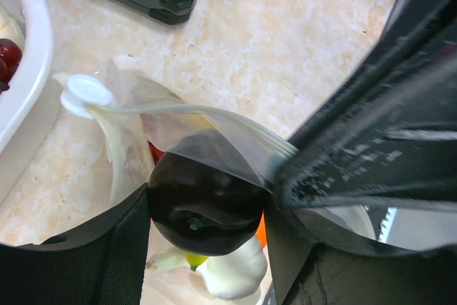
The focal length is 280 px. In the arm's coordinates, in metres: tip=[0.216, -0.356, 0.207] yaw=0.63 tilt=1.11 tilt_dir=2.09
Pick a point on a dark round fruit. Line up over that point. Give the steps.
Dark round fruit: at (203, 219)
Spot straight below the gripper: (210, 188)
Error right in the image ≈ -0.009 m
Error up in the image ≈ -0.016 m
Image right, in the arm's axes = (cos(yaw), sin(yaw)) = (cos(0.63), sin(0.63)) = (0.808, 0.589)
Image up, in the arm's axes = (-sin(yaw), cos(yaw)) = (-0.589, 0.808)
Move = error right · image right + error up · image up = -0.009 · (0.808, 0.589) + (-0.016) · (-0.589, 0.808) = (0.002, -0.018) m
Goal = tip + move = (0.216, -0.356) + (0.002, -0.018) = (0.218, -0.374) m
Distance to move = √(0.002² + (-0.018)²) = 0.018 m
Already lined up (within 0.02 m)? 0.018 < 0.02, so yes
